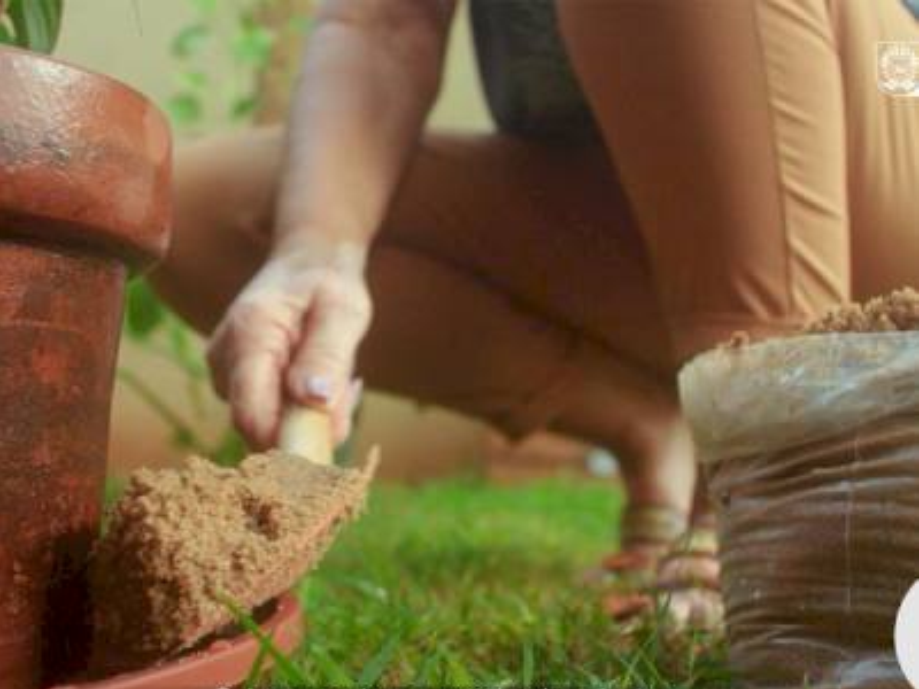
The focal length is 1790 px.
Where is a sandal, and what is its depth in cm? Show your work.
Pixel: (637, 559)
Endpoints: (609, 616), (665, 506)
Size in pixels = sqrt((665 - 609)^2 + (616 - 506)^2) = 123 px
Physical size ≈ 9.2 cm
Distance from the camera = focal length * physical size / size in pixels = 1790 * 9.2 / 123 = 133.9 cm
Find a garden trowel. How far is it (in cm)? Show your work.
Pixel: (217, 543)
Endpoints: (95, 628), (375, 451)
Size in pixels = sqrt((375 - 95)^2 + (628 - 451)^2) = 331 px
Physical size ≈ 15.2 cm
Distance from the camera = focal length * physical size / size in pixels = 1790 * 15.2 / 331 = 82.2 cm
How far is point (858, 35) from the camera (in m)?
0.91
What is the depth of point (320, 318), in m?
1.03
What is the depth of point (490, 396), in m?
1.48
